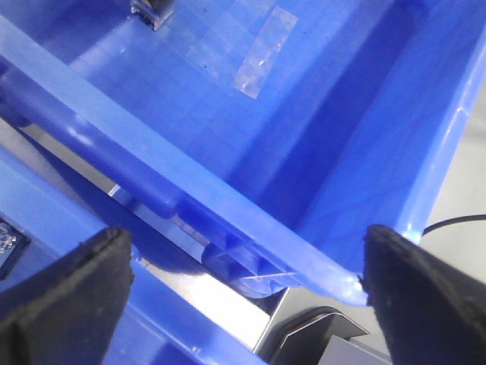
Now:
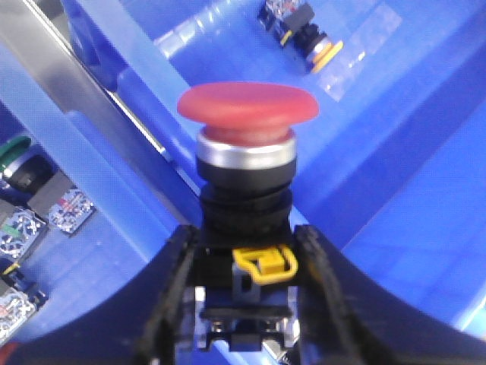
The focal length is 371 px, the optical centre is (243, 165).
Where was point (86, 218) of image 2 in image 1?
[9, 255]
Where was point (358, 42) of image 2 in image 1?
[262, 43]
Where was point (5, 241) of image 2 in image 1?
out of view
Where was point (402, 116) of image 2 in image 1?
[318, 102]
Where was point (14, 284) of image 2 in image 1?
out of view
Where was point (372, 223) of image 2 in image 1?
[313, 203]
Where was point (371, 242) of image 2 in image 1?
[313, 218]
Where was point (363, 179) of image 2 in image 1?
[295, 165]
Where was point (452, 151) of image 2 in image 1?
[368, 121]
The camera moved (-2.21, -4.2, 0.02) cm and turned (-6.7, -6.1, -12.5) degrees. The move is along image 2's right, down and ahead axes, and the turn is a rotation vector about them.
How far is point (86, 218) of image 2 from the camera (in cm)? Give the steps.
Same point in image 1: (9, 255)
Lens distortion: small
With the camera's turn undone = (9, 255) rotated by (6.7, 6.1, 12.5) degrees = (55, 162)
Disparity in y = 162 - 218 = -56 px
Pixels from centre = 162 - 165 = -3 px
Depth = (focal length · move down - pixels from centre · move ahead) / disparity = (371 · (-4.2) - (-3) · 0.02) / (-56) = (-1558.2 - (-0.06)) / (-56) = -1558.14 / (-56) = 27.8 cm
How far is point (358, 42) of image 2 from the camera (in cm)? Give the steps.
Same point in image 1: (262, 43)
Lens distortion: small
With the camera's turn undone = (262, 43) rotated by (6.7, 6.1, 12.5) degrees = (336, 3)
Disparity in y = 3 - 42 = -39 px
Pixels from centre = 3 - 165 = -162 px
Depth = (focal length · move down - pixels from centre · move ahead) / disparity = (371 · (-4.2) - (-162) · 0.02) / (-39) = (-1558.2 - (-3.24)) / (-39) = -1554.96 / (-39) = 39.9 cm
